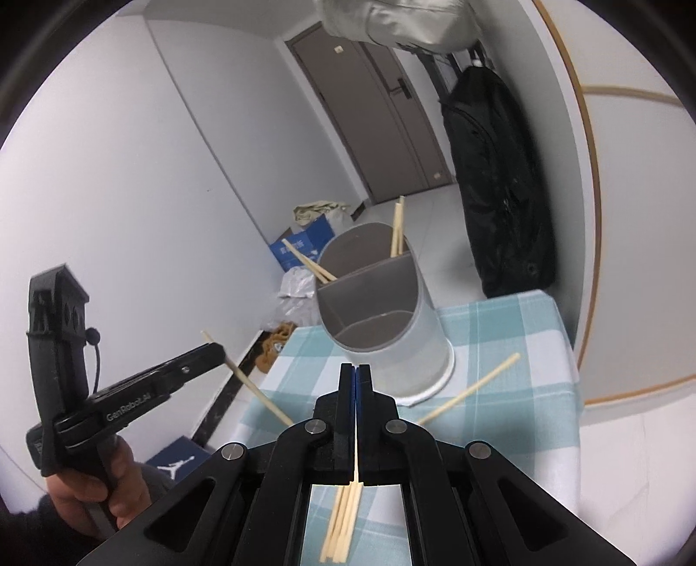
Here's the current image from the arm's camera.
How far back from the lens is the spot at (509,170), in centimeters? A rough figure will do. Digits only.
31
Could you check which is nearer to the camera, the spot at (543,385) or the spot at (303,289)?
spot at (543,385)
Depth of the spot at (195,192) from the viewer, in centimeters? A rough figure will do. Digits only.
105
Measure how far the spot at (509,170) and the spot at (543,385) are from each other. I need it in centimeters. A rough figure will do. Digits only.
29
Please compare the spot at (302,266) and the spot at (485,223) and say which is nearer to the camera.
spot at (485,223)
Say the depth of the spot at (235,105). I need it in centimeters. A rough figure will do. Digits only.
125
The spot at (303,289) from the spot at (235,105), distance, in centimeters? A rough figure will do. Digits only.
129
